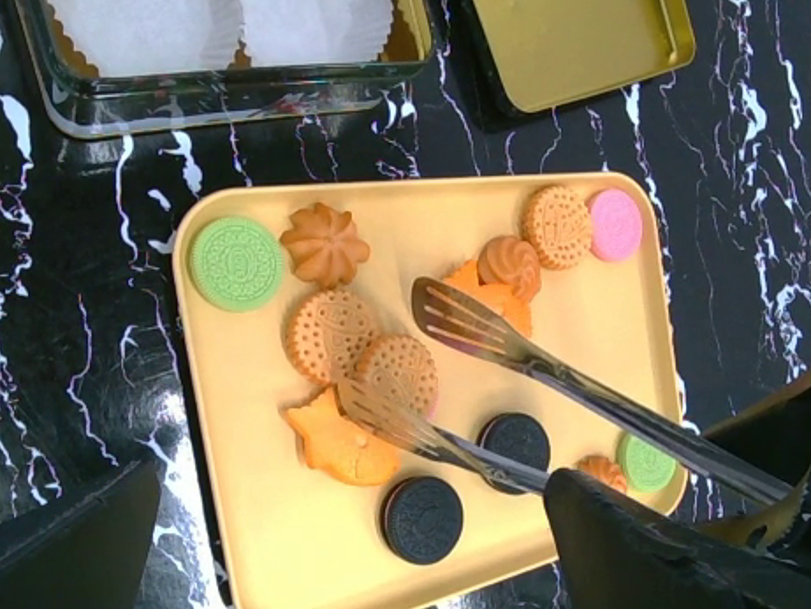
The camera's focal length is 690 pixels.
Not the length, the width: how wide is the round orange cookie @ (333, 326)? 3.8 centimetres, roughly.
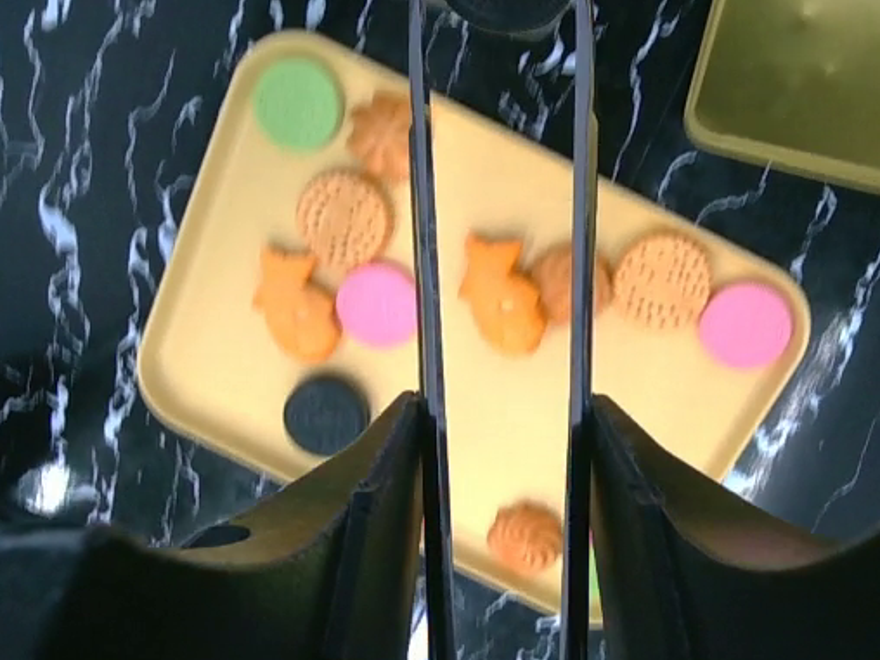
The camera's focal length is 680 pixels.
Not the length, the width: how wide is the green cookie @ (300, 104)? 4.5 centimetres, roughly.
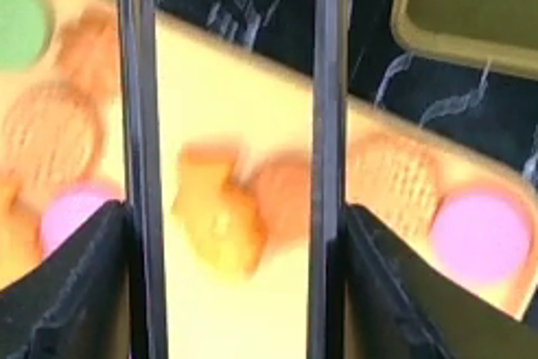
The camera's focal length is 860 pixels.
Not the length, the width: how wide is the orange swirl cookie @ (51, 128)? 5.2 centimetres, roughly.
